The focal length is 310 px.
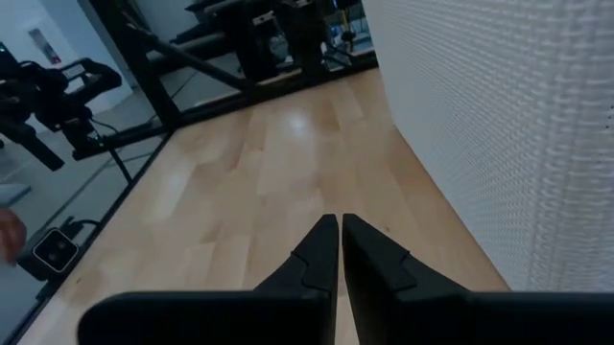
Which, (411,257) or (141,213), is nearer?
(411,257)

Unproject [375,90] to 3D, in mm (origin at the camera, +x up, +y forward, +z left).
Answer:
(157, 589, -121)

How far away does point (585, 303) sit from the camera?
36mm

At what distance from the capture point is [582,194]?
12.4cm

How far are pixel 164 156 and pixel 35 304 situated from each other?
0.326 metres

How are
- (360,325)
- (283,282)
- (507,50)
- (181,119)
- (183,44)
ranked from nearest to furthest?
(283,282) → (360,325) → (507,50) → (181,119) → (183,44)

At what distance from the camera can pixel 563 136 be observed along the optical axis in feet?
0.380

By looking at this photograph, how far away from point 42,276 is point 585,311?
0.500 m

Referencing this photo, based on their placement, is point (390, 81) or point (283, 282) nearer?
point (283, 282)

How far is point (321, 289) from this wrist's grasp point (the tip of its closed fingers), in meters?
0.050

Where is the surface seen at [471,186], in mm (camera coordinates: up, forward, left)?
(-9, 224, -115)

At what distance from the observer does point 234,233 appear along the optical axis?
35.9 cm

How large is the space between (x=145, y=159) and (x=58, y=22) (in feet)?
10.654

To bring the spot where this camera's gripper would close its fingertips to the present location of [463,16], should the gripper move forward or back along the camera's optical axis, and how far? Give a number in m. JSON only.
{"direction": "forward", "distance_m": 0.043}

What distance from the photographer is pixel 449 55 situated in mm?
183

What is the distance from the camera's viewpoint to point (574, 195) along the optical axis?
127 mm

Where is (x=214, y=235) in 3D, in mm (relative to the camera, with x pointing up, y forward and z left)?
(-72, 367, 114)

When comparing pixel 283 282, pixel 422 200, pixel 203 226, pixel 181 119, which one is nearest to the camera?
pixel 283 282

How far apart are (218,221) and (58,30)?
359.4cm

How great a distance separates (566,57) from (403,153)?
29.3cm

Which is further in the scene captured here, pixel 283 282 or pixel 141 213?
pixel 141 213

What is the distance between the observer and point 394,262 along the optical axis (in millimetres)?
71

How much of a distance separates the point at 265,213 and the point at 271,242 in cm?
5.4

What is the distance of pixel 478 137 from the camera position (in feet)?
0.605

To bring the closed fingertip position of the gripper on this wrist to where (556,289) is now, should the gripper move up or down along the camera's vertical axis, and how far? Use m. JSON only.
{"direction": "down", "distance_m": 0.043}

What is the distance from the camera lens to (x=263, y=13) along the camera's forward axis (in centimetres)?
54.1

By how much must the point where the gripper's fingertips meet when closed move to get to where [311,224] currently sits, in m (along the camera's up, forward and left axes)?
(-0.036, 0.224, 0.010)
